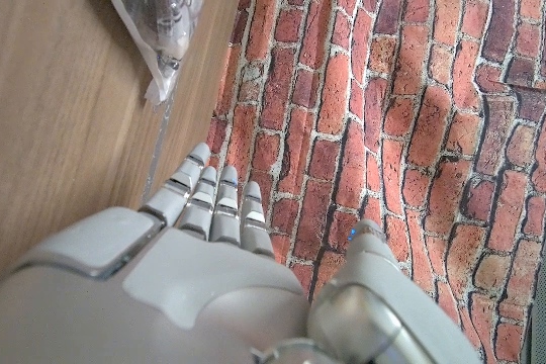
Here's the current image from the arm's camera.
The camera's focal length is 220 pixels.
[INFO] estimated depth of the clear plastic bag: 16.0 cm
